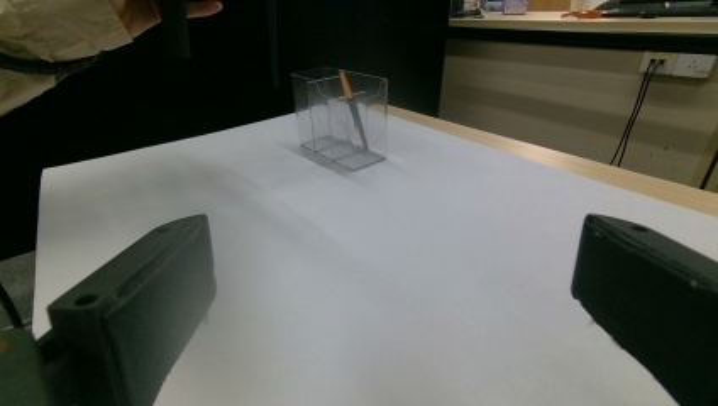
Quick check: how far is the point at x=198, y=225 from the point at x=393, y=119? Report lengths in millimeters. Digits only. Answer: 555
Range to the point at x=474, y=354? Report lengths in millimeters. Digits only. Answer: 215
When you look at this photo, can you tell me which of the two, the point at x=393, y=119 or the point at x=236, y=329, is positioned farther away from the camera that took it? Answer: point at x=393, y=119
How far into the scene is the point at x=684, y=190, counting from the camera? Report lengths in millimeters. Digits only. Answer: 404
